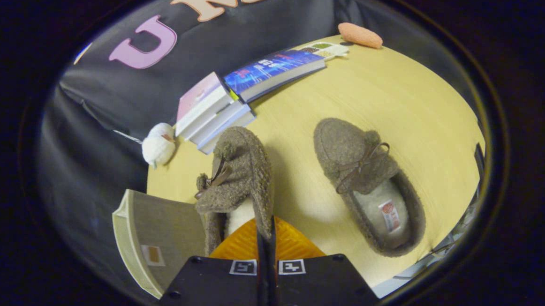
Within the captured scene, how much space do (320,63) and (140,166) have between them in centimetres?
90.0

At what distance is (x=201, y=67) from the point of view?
21.24 inches

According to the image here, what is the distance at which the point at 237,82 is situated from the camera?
35.9 centimetres

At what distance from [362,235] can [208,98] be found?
0.432m

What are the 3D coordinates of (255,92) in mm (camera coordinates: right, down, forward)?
(-39, -168, 343)

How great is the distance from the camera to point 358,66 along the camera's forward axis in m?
0.332

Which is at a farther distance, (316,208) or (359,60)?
(359,60)

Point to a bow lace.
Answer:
(222,175)

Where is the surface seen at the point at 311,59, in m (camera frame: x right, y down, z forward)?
(0.112, -0.307, 0.349)

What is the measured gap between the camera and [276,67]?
14.09 inches

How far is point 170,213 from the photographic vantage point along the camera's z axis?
20.7 centimetres

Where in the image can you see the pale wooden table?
(409, 108)

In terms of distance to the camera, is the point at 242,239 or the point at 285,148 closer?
the point at 242,239

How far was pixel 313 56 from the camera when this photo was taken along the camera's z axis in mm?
360

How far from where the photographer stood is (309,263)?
59mm

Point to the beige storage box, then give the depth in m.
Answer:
(161, 240), 0.146 m

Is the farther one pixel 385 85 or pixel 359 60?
pixel 359 60

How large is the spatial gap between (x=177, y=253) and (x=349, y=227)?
262 millimetres

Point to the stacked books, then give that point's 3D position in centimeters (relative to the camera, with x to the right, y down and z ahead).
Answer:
(212, 113), at (-13.3, -10.3, 31.8)

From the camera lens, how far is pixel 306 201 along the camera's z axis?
0.217 m

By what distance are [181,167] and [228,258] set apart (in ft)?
1.326
